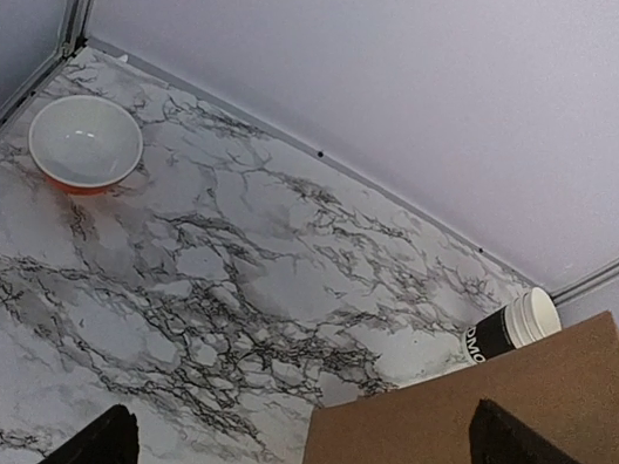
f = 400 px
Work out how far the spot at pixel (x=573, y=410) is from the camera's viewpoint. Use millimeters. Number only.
163

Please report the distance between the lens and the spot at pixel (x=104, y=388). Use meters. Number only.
0.29

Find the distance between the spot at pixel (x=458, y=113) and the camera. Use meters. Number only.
0.55

